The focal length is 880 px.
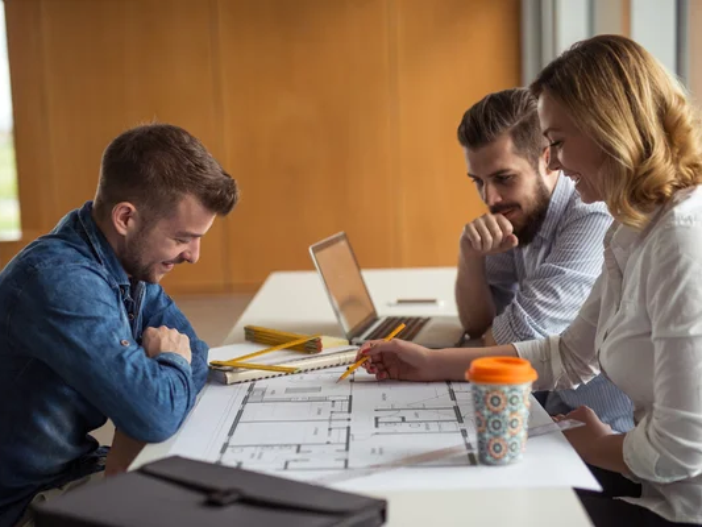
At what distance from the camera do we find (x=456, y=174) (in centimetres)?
579

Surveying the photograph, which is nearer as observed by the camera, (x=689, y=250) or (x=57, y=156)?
(x=689, y=250)

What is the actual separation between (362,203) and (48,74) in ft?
7.31

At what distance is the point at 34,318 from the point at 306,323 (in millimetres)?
997

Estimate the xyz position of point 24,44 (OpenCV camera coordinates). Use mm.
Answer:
(-2130, -1430, 5792)

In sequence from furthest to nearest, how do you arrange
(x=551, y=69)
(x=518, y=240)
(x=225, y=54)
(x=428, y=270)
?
(x=225, y=54) > (x=428, y=270) > (x=518, y=240) > (x=551, y=69)

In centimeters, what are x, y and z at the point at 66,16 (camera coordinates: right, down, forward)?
(-184, -160, 574)

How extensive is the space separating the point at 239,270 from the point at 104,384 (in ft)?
15.1

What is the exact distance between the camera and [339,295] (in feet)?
7.12

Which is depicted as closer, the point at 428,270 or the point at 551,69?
the point at 551,69

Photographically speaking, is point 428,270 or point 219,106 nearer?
point 428,270

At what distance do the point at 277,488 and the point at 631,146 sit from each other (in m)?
0.74

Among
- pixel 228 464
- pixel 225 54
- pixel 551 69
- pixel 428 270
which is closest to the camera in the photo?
pixel 228 464

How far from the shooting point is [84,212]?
1.59m

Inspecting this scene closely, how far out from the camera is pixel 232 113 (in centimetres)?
581

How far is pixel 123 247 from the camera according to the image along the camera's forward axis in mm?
1598

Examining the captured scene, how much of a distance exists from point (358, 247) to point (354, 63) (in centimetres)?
120

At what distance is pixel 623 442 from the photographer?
4.35 feet

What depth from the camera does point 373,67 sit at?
5745 millimetres

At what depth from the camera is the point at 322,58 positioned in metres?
5.75

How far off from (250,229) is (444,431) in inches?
186

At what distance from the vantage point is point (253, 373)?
64.3 inches

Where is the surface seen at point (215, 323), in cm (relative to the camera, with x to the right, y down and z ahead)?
(-78, 34, 507)
